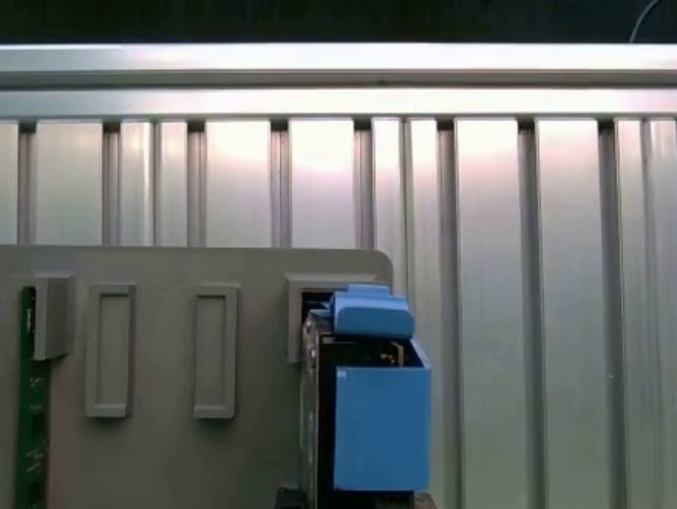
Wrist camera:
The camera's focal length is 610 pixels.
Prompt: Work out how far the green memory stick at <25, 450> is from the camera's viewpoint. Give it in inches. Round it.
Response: 10 in

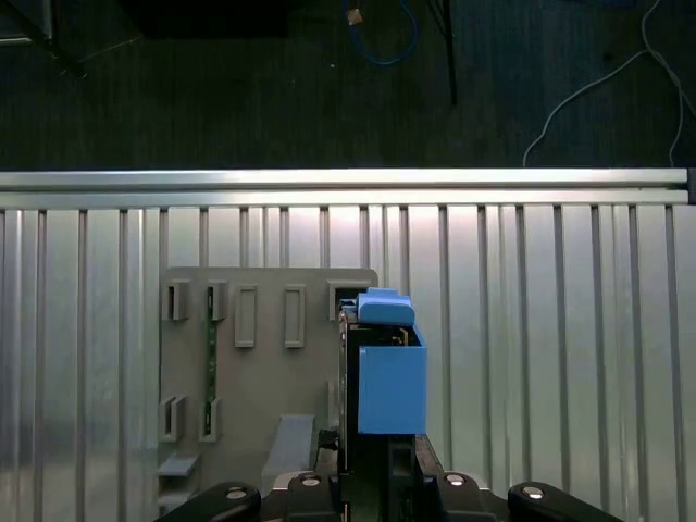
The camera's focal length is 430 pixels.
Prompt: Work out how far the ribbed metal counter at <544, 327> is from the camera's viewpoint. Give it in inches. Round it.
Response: 17 in

